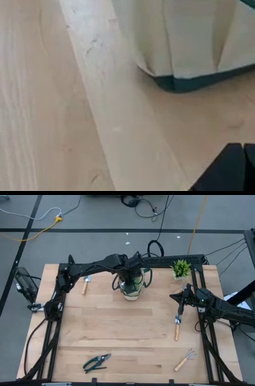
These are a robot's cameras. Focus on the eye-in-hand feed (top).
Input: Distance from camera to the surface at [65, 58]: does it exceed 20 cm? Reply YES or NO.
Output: YES
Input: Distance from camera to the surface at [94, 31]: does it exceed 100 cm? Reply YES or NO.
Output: NO
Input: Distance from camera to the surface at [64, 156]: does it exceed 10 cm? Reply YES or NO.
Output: YES
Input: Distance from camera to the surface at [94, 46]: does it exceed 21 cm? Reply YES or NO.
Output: YES
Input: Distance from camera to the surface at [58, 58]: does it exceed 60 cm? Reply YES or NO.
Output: NO
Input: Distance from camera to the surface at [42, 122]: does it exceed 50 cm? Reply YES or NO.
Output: NO
